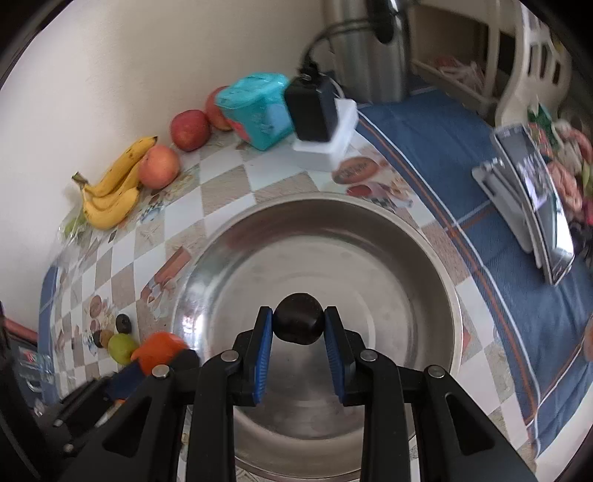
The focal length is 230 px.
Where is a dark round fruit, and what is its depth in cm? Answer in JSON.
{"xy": [298, 323], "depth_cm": 11.4}
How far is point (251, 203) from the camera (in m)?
0.244
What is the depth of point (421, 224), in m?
0.184
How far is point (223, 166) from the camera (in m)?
0.288
